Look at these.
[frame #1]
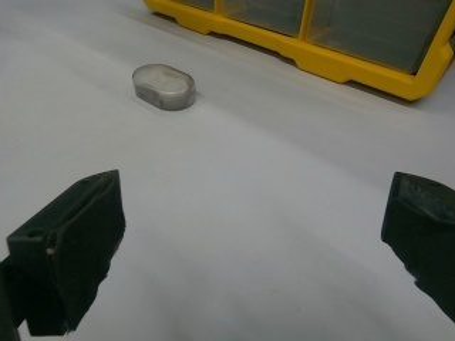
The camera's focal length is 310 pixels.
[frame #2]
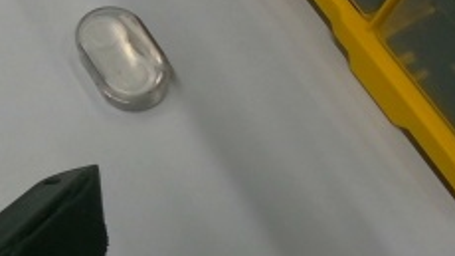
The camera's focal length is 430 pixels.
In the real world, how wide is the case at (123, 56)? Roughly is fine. About 4 centimeters.
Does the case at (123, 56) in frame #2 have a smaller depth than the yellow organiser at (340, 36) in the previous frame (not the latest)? Yep.
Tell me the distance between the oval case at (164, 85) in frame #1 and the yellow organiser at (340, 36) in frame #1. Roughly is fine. About 18 centimeters.
